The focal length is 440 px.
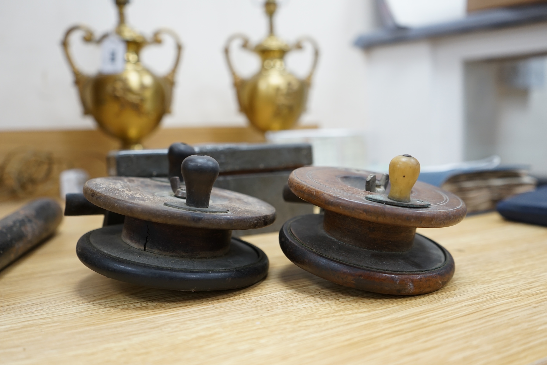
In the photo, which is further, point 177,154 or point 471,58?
point 471,58

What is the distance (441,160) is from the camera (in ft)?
5.20

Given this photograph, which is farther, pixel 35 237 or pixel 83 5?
pixel 83 5

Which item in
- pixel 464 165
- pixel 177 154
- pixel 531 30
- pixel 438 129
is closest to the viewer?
pixel 177 154

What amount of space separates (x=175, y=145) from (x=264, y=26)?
109 cm

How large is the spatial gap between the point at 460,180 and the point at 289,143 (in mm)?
406

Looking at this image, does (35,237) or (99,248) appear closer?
(99,248)

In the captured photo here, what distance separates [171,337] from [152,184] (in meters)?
0.24

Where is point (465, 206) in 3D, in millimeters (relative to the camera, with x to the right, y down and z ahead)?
(214, 26, 487)

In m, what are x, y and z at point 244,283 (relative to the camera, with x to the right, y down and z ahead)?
(-0.03, 0.11, 0.48)

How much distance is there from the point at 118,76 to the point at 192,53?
42cm

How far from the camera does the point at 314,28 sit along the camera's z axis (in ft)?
5.38

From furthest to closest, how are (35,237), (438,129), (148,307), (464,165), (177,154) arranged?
1. (438,129)
2. (464,165)
3. (35,237)
4. (177,154)
5. (148,307)

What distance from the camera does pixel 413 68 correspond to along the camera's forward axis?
5.20 feet

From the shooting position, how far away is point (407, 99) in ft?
5.36

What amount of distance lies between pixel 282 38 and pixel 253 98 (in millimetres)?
424

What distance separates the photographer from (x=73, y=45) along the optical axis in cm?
125

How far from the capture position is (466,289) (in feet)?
1.65

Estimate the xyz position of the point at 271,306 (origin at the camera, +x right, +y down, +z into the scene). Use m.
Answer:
(0.00, 0.13, 0.45)

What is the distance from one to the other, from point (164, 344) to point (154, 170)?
0.40m

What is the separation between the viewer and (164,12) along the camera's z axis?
135 centimetres

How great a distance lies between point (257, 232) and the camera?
787 millimetres

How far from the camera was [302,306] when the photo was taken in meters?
0.45
